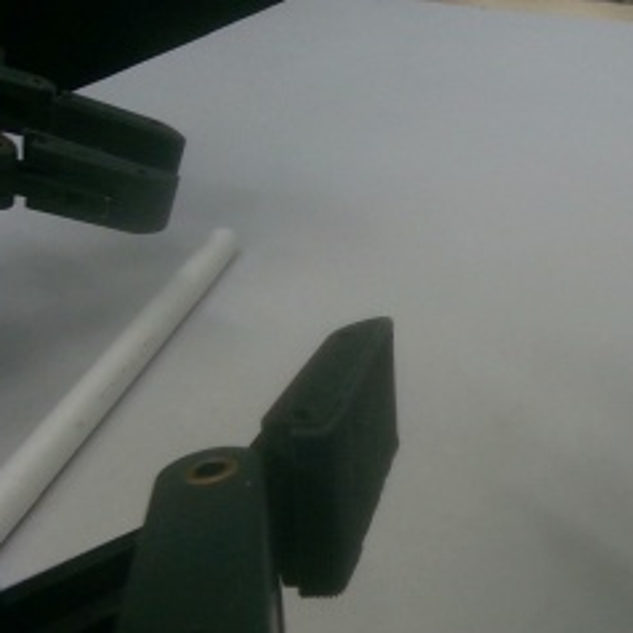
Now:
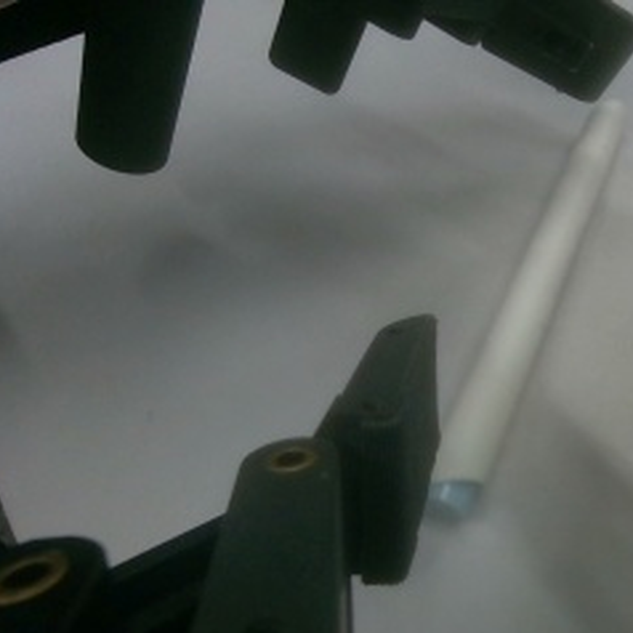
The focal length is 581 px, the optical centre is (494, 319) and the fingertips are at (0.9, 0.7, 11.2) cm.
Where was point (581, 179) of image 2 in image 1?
[167, 297]
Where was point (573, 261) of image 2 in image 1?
[142, 366]
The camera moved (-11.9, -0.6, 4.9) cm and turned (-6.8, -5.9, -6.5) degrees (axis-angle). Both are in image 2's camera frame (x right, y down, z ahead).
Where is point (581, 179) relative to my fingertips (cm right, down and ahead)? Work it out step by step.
Match in image 1: (167, 297)
Lens distortion: small
With the camera's turn undone = (167, 297) rotated by (6.8, 5.9, 6.5) degrees = (246, 198)
Shift in x = 246 − 581 = -335 px
Pixels from centre = 246 − 494 = -248 px
Depth = (focal length × move right − pixels from centre × move ahead) / shift = (581 × (-11.9) − (-248) × 4.9) / (-335) = (-6913.9 − (-1215.2)) / (-335) = -5698.7 / (-335) = 17.0 cm
Right of the camera = (x − centre x) × depth / focal length = (581 − 494) × 17.0 / 581 = 2.5 cm
Down from the camera = (y − centre y) × depth / focal length = (179 − 319) × 17.0 / 581 = -4.1 cm
Offset = (right, down, depth) − fingertips = (2.5, -4.1, 17.0) − (0.9, 0.7, 11.2) = (1.6, -4.8, 5.8) cm
Between the fingers? no
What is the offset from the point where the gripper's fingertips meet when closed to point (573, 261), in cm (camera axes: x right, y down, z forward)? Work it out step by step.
Match in image 1: (142, 366)
Lens distortion: small
With the camera's turn undone = (142, 366) rotated by (6.8, 5.9, 6.5) degrees = (220, 262)
Shift in x = 220 − 573 = -353 px
Pixels from centre = 220 − 494 = -274 px
Depth = (focal length × move right − pixels from centre × move ahead) / shift = (581 × (-11.9) − (-274) × 4.9) / (-353) = (-6913.9 − (-1342.6)) / (-353) = -5571.3 / (-353) = 15.8 cm
Right of the camera = (x − centre x) × depth / focal length = (573 − 494) × 15.8 / 581 = 2.1 cm
Down from the camera = (y − centre y) × depth / focal length = (261 − 319) × 15.8 / 581 = -1.6 cm
Offset = (right, down, depth) − fingertips = (2.1, -1.6, 15.8) − (0.9, 0.7, 11.2) = (1.2, -2.3, 4.6) cm
Between the fingers? no
